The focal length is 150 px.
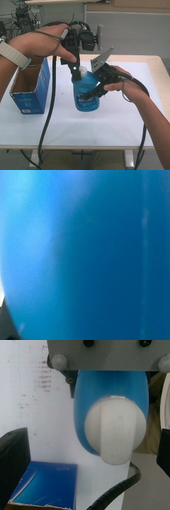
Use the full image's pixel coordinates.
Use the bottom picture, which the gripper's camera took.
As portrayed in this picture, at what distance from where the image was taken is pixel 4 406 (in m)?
0.382

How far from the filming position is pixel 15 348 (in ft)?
1.156

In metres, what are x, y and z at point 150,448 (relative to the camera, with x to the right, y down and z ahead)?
(0.212, 0.077, 0.508)

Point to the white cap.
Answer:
[115, 433]

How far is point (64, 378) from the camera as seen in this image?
14.45 inches

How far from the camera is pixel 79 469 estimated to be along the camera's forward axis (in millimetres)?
420

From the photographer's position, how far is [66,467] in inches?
15.56

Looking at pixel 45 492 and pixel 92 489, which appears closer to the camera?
pixel 45 492

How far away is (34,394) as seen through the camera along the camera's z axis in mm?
376

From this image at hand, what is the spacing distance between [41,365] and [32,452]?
0.737ft

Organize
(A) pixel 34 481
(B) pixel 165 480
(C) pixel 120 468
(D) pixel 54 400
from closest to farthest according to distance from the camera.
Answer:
(A) pixel 34 481
(D) pixel 54 400
(C) pixel 120 468
(B) pixel 165 480

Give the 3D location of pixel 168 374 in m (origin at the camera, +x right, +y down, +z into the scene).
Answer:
(0.236, -0.144, 0.445)

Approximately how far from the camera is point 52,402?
38.1 centimetres

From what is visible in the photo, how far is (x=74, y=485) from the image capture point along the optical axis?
1.058 ft

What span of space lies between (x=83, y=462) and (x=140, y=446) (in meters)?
0.221

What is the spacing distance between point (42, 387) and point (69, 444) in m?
0.159

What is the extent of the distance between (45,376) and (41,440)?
162 millimetres

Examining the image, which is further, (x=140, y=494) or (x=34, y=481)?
(x=140, y=494)
